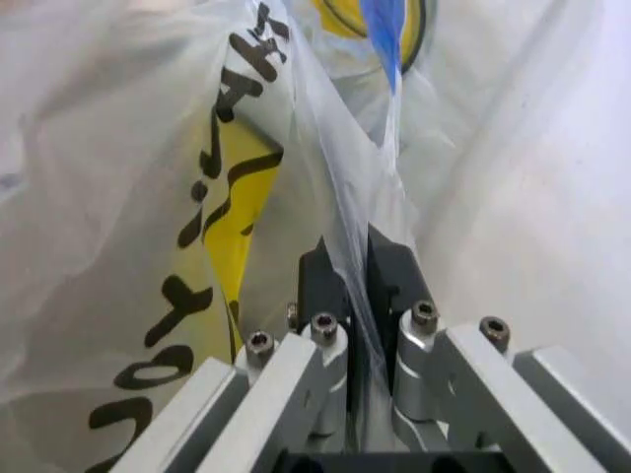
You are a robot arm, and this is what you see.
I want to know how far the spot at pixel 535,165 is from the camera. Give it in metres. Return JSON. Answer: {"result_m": 0.311}
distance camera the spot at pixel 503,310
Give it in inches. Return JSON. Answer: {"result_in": 14.4}
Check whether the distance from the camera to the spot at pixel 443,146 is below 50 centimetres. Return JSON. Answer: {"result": true}
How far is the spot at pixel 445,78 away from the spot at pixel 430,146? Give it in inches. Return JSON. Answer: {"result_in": 2.1}
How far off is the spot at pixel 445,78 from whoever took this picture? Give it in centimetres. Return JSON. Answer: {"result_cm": 32.5}
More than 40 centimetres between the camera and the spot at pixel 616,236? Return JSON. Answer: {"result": false}
